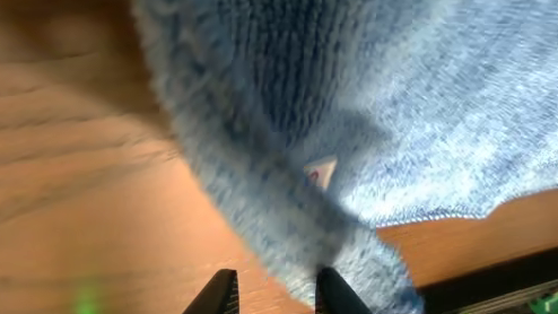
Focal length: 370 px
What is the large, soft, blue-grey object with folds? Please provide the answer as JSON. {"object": "cloth"}
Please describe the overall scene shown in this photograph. A crumpled blue-grey cloth lies over a brown, wood-like surface, with a raised fold running across the view. Two dark gripper tips are visible at the bottom edge, and a dark strip appears in the lower right corner. Parts of the image are blurred, and a blurry green spot is visible at the lower left.
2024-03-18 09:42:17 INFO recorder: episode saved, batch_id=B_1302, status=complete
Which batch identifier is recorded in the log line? The batch identifier recorded in the log line is B_1302.
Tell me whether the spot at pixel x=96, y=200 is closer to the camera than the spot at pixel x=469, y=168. Yes
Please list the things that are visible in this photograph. The photograph shows a blue-grey cloth with a small pale tag-like patch, a brown wood-like surface, two dark gripper tips, a dark strip and a blurry green spot.
